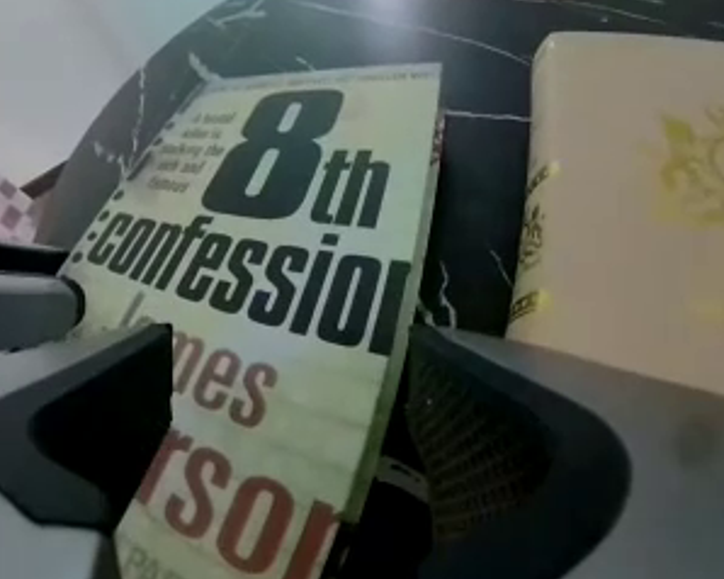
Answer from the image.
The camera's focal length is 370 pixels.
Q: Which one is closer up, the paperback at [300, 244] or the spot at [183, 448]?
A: spot at [183, 448]
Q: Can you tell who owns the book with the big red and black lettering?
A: No, I can't tell who owns it from this photo.
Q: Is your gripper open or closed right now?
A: It's open, with a wide gap between the two fingers.
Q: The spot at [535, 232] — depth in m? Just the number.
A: 0.117
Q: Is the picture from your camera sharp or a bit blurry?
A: It's a bit blurry, with soft edges and small print that's hard to read.
